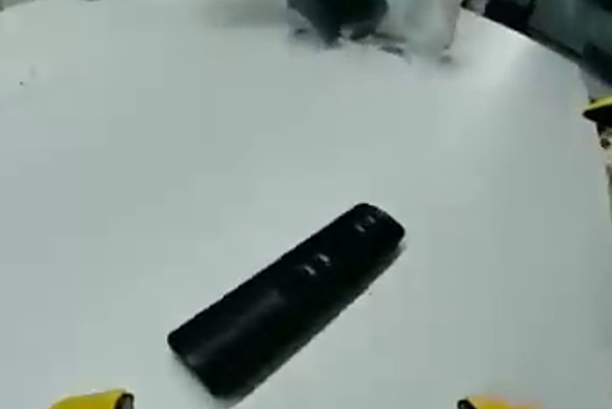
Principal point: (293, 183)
1. where is the black remote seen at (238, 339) relative to the camera? answer as x, y, z in cm, using x right, y down, z forward.
(-2.8, 5.7, 16.2)
